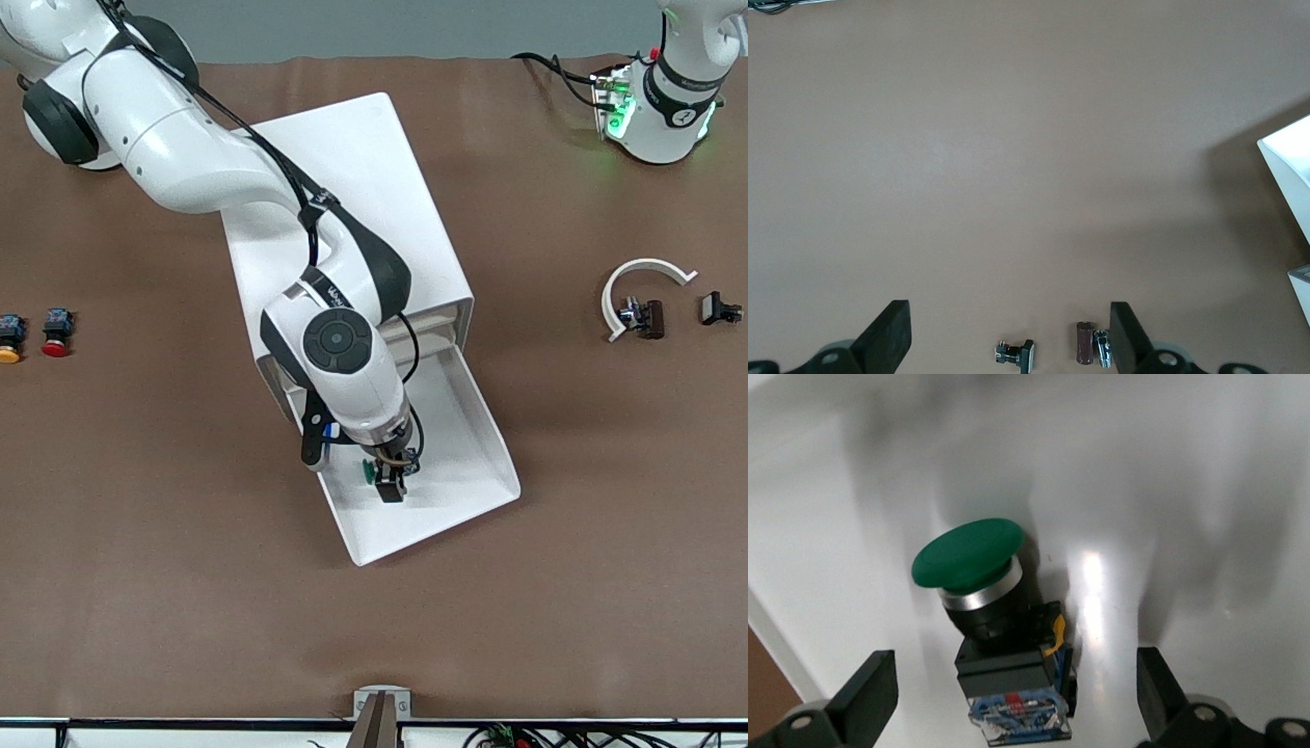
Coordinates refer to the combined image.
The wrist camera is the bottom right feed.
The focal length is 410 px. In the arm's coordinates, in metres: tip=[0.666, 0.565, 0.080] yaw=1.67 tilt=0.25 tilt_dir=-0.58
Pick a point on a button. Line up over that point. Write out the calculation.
Button: pixel (980, 570)
Going straight down, the gripper lands at: (1016, 657)
Error right in the image: about -0.003 m
Error up in the image: about 0.052 m
Image right, in the arm's axes = (cos(yaw), sin(yaw)) = (cos(1.67), sin(1.67)) = (-0.099, 0.995)
Image up, in the arm's axes = (-sin(yaw), cos(yaw)) = (-0.995, -0.099)
Move = error right * image right + error up * image up = -0.003 * (-0.099, 0.995) + 0.052 * (-0.995, -0.099) = (-0.051, -0.008) m
New position = tip + move = (0.666, 0.565) + (-0.051, -0.008) = (0.615, 0.557) m
Distance to move = sqrt((-0.051)^2 + (-0.008)^2) = 0.052 m
Already lined up (within 0.02 m)? 0.052 >= 0.02, so no
